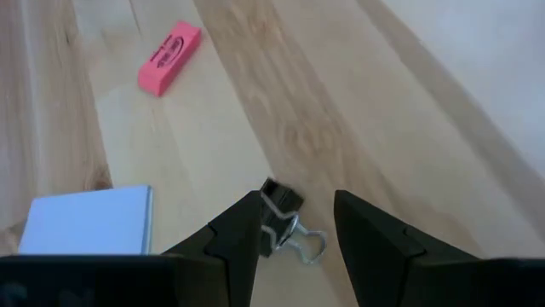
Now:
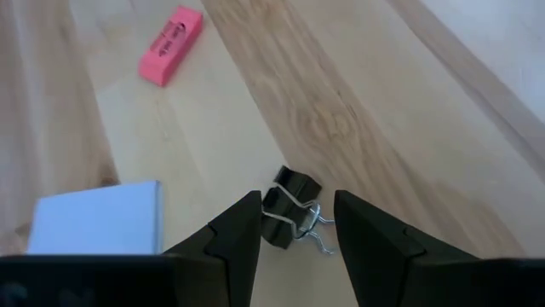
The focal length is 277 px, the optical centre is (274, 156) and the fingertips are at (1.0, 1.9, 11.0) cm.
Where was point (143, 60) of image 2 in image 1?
[142, 71]
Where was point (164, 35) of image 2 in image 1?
[163, 47]
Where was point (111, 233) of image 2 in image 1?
[102, 235]
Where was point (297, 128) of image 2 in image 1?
[284, 141]
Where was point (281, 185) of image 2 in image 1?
[266, 195]
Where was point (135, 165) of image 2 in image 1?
[129, 170]
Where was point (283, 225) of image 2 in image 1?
[265, 234]
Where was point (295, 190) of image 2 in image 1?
[278, 202]
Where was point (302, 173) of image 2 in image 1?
[286, 185]
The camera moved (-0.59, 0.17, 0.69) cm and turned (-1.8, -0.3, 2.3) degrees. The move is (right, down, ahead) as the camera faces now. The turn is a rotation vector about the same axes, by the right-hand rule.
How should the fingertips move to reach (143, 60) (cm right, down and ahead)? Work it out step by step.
Match in image 1: (142, 71)
Lens distortion: small
With the camera's turn undone = (142, 71) rotated by (1.8, 0.3, -2.3) degrees = (139, 67)
Parallax in y = 67 - 60 = 7 px, too small to triangulate
Estimated depth ~ 16.4 cm
Right of the camera = (x - centre x) * depth / focal length = (143 - 274) * 16.4 / 277 = -7.8 cm
Down from the camera = (y - centre y) * depth / focal length = (60 - 156) * 16.4 / 277 = -5.7 cm
From the fingertips = (right, down, depth) - fingertips = (-7.8, -5.7, 16.4) - (1.0, 1.9, 11.0) = (-8.8, -7.6, 5.4) cm
Is that point where the fingertips would close? no
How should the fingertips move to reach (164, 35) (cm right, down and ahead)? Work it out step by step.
Match in image 1: (163, 47)
Lens distortion: small
With the camera's turn undone = (163, 47) rotated by (1.8, 0.3, -2.3) degrees = (159, 42)
Parallax in y = 42 - 35 = 7 px, too small to triangulate
Estimated depth ~ 16.6 cm
Right of the camera = (x - centre x) * depth / focal length = (164 - 274) * 16.6 / 277 = -6.6 cm
Down from the camera = (y - centre y) * depth / focal length = (35 - 156) * 16.6 / 277 = -7.3 cm
From the fingertips = (right, down, depth) - fingertips = (-6.6, -7.3, 16.6) - (1.0, 1.9, 11.0) = (-7.6, -9.2, 5.6) cm
Is that point where the fingertips would close? no
